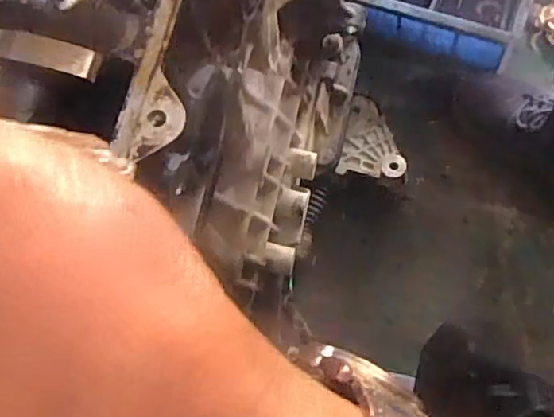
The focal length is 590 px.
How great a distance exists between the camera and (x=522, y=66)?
0.753m

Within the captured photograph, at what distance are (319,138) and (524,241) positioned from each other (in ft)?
0.928

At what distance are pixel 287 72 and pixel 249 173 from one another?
0.093 m

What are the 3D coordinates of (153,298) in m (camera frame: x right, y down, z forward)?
(-0.020, 0.014, 0.098)

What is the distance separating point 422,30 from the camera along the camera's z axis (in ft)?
2.341

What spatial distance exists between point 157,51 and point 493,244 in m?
0.577

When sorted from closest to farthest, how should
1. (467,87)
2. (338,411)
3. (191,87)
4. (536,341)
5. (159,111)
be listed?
(338,411) < (159,111) < (191,87) < (536,341) < (467,87)

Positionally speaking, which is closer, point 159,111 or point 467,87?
point 159,111

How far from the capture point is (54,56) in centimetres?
18.7

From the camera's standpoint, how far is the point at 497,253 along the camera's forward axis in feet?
2.248

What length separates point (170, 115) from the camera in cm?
19.9

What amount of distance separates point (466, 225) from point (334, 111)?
221mm

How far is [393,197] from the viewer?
71.0cm

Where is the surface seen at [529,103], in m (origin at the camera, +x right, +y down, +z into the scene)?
(0.297, -0.124, 0.661)

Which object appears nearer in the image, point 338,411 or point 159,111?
point 338,411

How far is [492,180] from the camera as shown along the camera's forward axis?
696 mm

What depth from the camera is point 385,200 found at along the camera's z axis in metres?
0.710

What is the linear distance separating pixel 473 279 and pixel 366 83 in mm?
282

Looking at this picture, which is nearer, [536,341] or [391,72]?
[536,341]

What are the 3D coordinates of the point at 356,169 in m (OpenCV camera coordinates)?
(0.095, -0.046, 0.690)

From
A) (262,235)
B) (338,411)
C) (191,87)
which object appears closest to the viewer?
(338,411)

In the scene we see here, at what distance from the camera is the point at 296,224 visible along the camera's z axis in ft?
1.672

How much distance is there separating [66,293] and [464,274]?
2.126 ft
